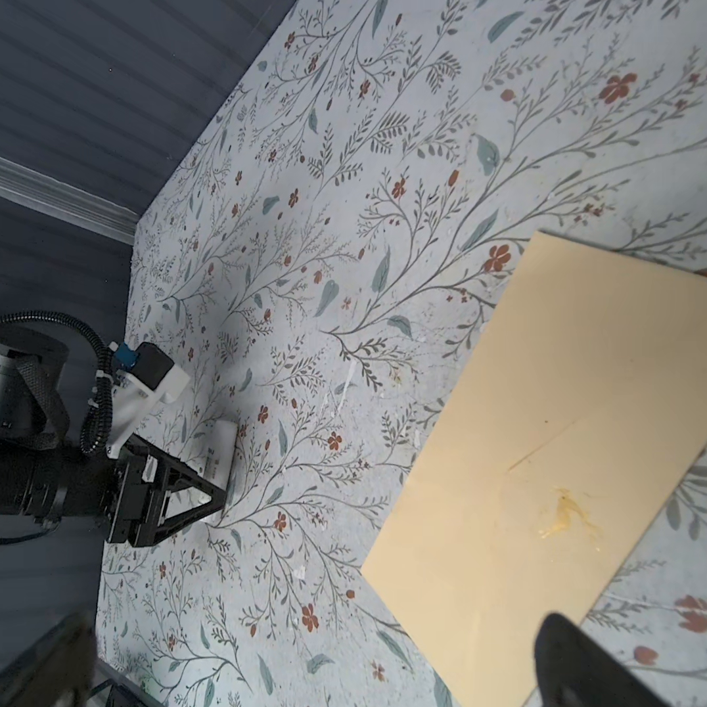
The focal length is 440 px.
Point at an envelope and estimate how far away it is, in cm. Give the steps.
Pixel: (621, 349)
Edges: (411, 637), (671, 268)
Span in pixels = sqrt((671 - 411)**2 + (637 - 268)**2) = 451 px
Physical span ~ 21.9 cm
Distance from the camera = focal length * physical span / span in pixels = 440 * 21.9 / 451 = 21.4 cm
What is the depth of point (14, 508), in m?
0.312
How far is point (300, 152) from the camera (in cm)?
44.0
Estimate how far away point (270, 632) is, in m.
0.361
